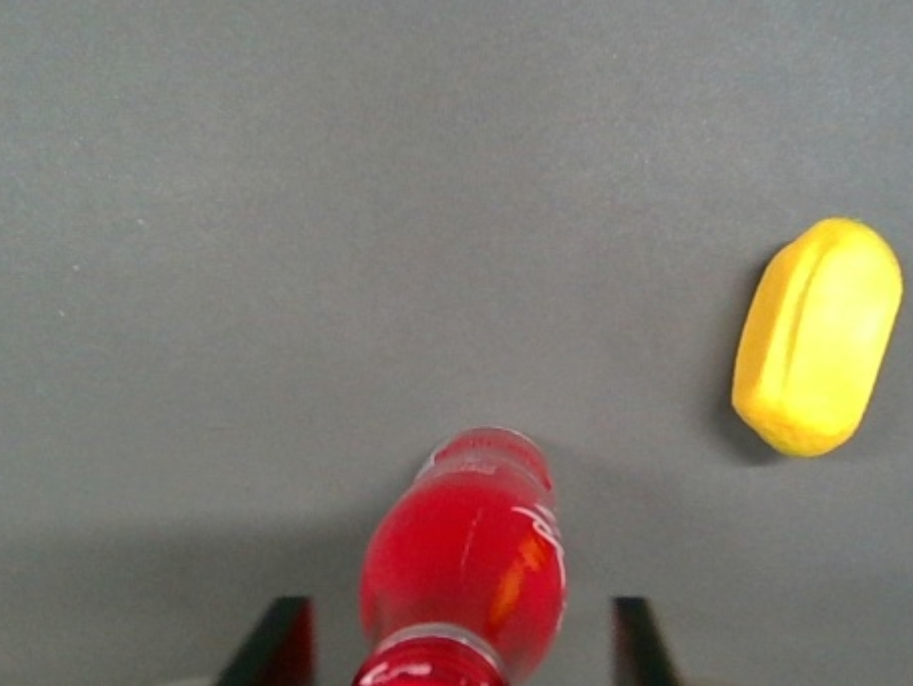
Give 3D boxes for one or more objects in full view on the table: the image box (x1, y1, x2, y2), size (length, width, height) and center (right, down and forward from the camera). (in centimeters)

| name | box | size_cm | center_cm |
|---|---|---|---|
| yellow foam block | [732, 217, 903, 457] | [8.4, 4.3, 4.1] | [13.0, -0.3, 28.4] |

